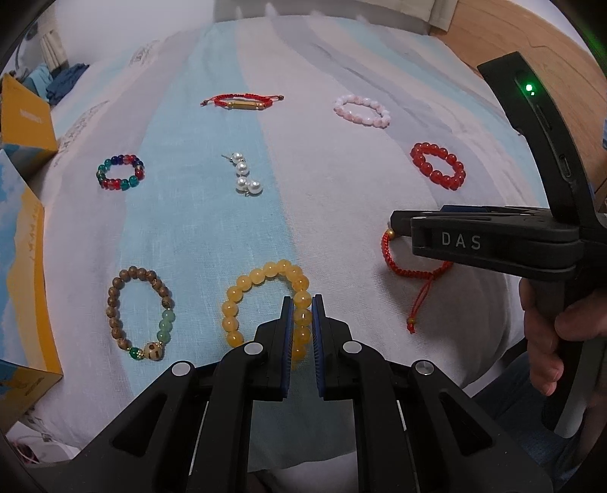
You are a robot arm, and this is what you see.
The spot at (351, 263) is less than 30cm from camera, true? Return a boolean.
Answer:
true
